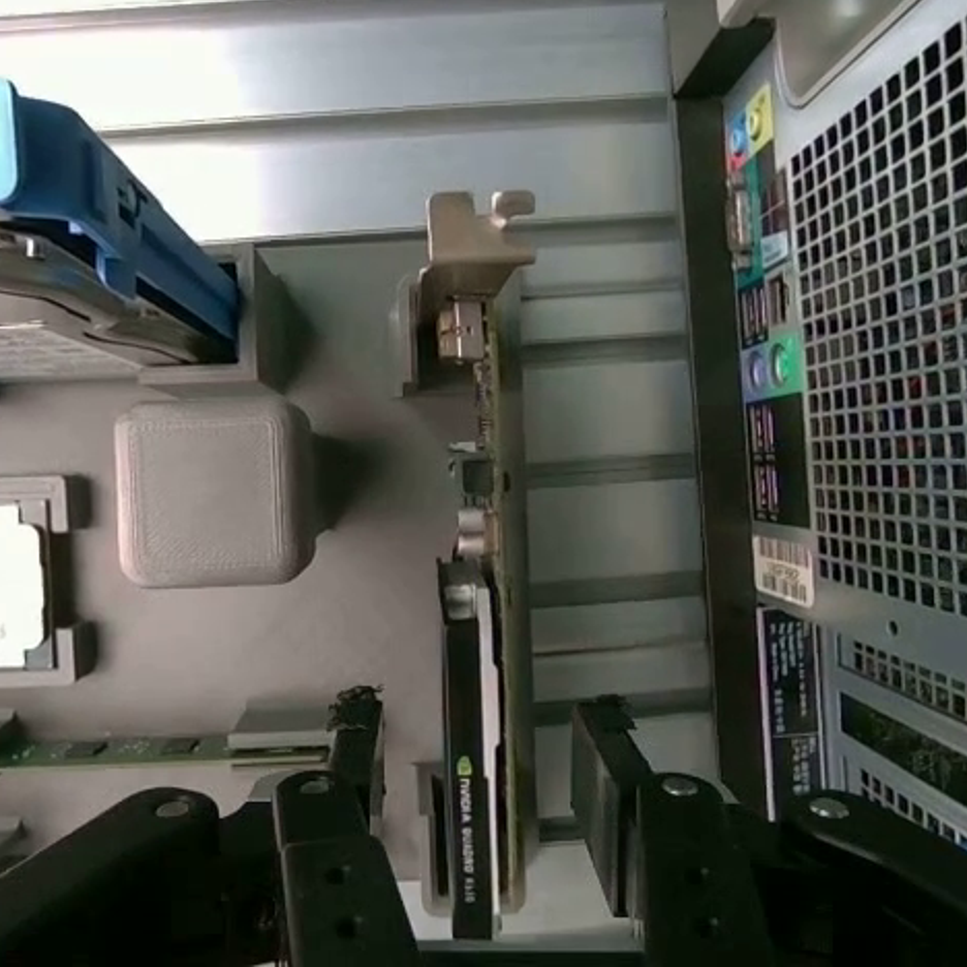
> Would the grey block at (213, 494) go between two walls 6 cm apart? Write 1 for yes and 0 for no.
1
> When you look at this photo, can you tell me which of the two, the gpu at (476, 680) or the tray at (356, 389), is positioned farther away from the camera that took it?
The tray.
